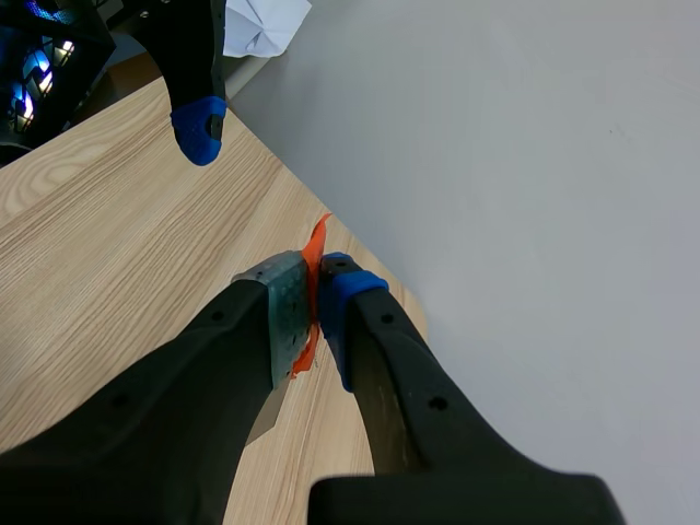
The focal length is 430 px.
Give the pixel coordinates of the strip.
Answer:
(314, 269)

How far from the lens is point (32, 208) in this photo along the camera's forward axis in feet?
1.18

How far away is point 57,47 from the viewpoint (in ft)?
2.98

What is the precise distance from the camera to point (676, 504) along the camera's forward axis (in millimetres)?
680

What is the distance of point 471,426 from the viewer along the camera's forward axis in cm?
6.2

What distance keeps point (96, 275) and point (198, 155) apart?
24.7 cm

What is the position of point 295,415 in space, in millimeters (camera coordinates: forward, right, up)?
(470, -67, -171)

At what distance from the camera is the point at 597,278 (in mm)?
676

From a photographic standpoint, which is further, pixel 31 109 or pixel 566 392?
pixel 31 109

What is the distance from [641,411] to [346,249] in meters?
0.54

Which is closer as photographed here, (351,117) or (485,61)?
(485,61)

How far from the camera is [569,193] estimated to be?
2.189 feet

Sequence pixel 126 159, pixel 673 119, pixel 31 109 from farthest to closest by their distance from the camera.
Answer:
pixel 31 109
pixel 673 119
pixel 126 159

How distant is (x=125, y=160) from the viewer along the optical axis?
1.503 feet

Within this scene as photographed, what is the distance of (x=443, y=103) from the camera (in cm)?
71.9

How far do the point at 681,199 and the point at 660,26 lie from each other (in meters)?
0.24

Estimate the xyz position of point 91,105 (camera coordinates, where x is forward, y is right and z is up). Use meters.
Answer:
(0.970, -0.608, 0.354)

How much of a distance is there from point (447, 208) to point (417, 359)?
710 millimetres
